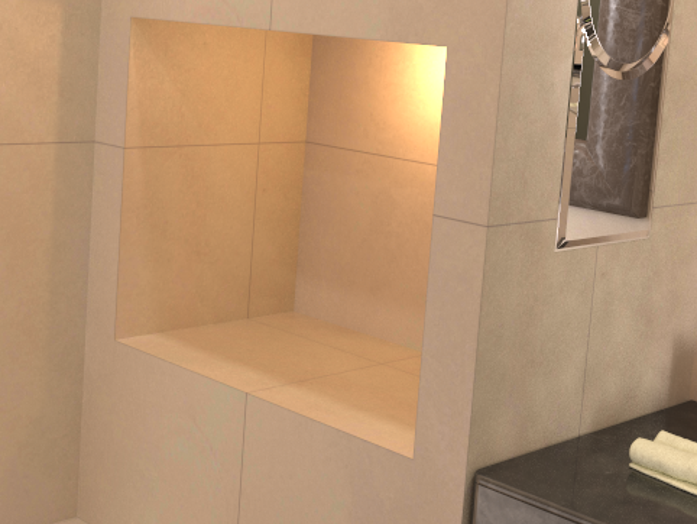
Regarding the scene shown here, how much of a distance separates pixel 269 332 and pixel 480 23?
0.80 meters

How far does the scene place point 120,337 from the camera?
1.96 m

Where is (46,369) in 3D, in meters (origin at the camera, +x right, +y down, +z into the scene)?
(-0.46, 0.16, 1.97)

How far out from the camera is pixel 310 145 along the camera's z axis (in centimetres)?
215

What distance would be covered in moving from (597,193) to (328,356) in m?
0.55

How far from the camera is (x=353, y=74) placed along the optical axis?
6.78 ft

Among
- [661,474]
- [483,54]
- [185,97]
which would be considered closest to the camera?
[483,54]

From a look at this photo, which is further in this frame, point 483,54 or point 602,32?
point 602,32

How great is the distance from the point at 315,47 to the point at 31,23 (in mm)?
503

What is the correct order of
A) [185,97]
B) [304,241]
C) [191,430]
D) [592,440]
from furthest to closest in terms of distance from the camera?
[304,241] > [185,97] > [191,430] > [592,440]

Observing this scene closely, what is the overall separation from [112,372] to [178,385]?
0.16 m

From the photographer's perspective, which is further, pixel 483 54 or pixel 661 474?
pixel 661 474

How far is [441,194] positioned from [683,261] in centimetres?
46

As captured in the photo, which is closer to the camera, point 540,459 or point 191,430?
point 540,459

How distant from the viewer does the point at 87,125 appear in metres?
1.93

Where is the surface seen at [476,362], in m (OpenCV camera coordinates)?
(0.14, 0.11, 1.46)

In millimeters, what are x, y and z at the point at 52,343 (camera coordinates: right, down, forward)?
(-452, 124, 1963)

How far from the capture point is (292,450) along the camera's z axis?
5.55ft

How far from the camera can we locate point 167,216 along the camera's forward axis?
1.98 meters

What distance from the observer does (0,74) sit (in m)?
1.81

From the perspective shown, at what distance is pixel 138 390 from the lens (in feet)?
6.29

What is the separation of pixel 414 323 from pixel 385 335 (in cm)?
7

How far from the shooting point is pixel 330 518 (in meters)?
1.65
